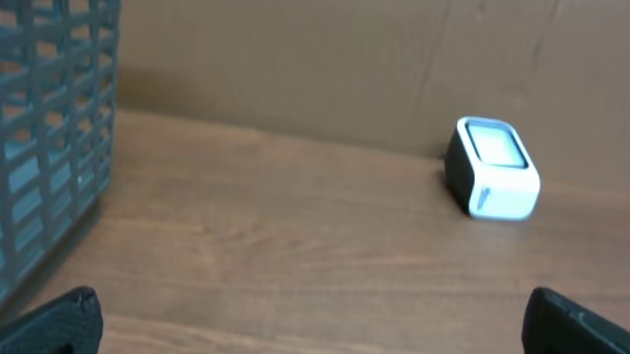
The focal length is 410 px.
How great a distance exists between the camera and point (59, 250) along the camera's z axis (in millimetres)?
344

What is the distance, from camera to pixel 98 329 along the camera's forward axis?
3.58 inches

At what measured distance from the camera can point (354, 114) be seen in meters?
0.619

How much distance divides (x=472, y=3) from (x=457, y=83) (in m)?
0.111

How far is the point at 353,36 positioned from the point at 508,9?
8.26 inches

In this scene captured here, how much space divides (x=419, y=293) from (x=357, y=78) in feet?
1.083

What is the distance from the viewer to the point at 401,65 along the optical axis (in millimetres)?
578

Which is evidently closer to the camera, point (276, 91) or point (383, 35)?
point (383, 35)

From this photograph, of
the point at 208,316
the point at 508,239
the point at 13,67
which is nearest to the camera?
the point at 13,67

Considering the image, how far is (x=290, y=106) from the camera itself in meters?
0.613

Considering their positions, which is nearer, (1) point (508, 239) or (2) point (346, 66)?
(1) point (508, 239)

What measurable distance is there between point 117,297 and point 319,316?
0.539 ft

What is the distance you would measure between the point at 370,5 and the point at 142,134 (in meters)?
0.359

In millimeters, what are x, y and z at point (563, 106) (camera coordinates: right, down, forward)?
(373, -106, 607)

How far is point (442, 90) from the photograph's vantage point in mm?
596

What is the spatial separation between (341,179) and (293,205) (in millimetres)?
95

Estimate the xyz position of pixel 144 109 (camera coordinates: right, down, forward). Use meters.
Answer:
(-0.265, -0.105, 0.619)

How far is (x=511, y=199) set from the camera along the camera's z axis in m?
0.496

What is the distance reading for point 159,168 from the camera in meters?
0.490

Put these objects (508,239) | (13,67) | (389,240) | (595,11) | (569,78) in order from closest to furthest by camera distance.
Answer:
(13,67), (389,240), (508,239), (595,11), (569,78)

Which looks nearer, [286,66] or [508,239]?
[508,239]

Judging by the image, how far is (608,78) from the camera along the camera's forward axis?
0.585 metres

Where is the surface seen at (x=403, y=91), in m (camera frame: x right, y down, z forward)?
(0.130, -0.127, 0.598)
